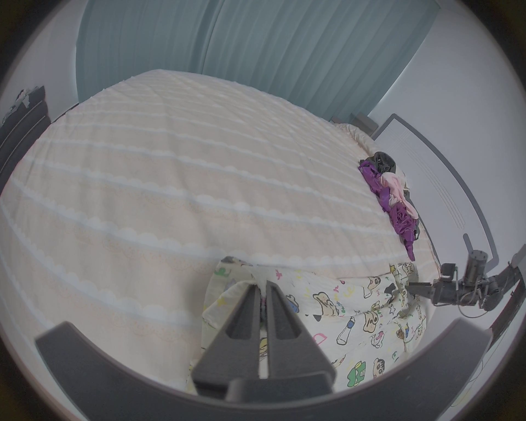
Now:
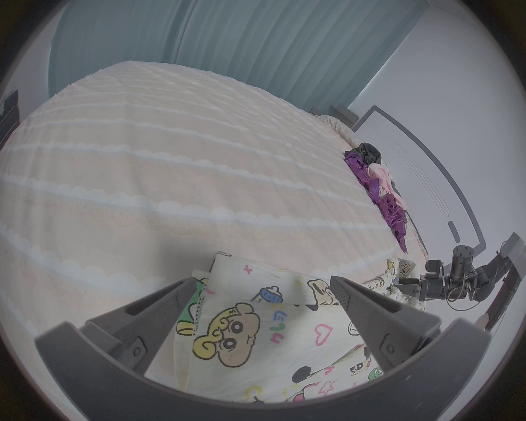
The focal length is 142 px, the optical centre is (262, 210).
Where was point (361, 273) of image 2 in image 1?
[355, 269]
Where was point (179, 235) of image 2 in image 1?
[211, 217]
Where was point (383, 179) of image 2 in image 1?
[395, 187]
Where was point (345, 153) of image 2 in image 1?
[360, 161]
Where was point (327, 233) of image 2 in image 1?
[326, 230]
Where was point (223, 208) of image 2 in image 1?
[243, 202]
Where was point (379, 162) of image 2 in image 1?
[393, 171]
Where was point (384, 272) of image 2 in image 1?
[384, 273]
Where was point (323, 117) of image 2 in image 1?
[342, 126]
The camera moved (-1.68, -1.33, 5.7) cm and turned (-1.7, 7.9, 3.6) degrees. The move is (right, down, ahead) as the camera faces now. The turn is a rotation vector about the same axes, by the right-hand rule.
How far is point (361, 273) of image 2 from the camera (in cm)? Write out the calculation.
Match in image 1: (355, 269)
Lens distortion: too large to triangulate
Estimated depth: about 19.8 cm
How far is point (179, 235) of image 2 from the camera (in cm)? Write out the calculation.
Match in image 1: (211, 217)
Lens distortion: too large to triangulate
Estimated depth: about 11.9 cm
